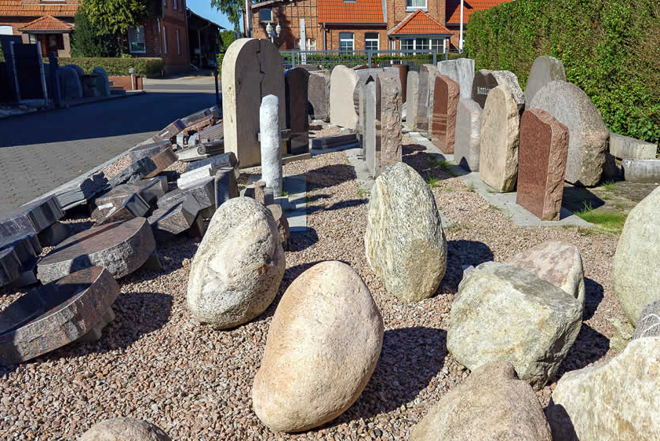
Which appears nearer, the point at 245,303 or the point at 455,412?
the point at 455,412

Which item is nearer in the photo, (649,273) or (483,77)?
(649,273)

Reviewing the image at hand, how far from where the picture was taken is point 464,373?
3.48m

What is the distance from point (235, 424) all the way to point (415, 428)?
96 centimetres

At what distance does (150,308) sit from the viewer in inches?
176

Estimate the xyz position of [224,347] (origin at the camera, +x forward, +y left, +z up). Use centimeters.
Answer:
(389, 69, -83)

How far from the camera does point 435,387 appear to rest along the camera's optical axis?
3380 millimetres

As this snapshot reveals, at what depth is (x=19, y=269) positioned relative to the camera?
4.80 metres

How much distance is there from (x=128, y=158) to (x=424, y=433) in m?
8.82

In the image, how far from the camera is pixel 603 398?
2.29 meters

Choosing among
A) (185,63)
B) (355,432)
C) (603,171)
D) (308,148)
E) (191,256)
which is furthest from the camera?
(185,63)

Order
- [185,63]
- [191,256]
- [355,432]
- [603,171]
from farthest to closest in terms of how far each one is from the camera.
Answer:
[185,63], [603,171], [191,256], [355,432]

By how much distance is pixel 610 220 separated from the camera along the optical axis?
636 cm

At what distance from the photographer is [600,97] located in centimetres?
1050

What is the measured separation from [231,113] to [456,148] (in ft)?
12.0

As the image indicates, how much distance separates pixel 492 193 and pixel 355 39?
29.6 meters

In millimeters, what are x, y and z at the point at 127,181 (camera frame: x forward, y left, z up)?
(7262, 2429, 477)

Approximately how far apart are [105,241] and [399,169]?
2.48 metres

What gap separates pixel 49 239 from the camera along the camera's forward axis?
18.7 ft

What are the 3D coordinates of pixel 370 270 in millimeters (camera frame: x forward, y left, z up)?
(4996, -360, -435)

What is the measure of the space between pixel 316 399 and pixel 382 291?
183cm

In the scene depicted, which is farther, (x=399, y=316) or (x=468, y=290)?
(x=399, y=316)

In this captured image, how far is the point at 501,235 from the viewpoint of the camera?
5811 mm
